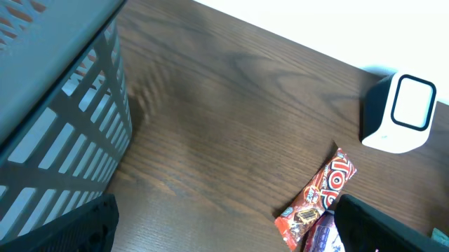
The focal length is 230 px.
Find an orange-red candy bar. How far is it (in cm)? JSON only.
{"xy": [318, 194], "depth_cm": 34.7}
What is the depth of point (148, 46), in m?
0.38
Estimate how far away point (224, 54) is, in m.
0.41
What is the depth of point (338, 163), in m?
0.37
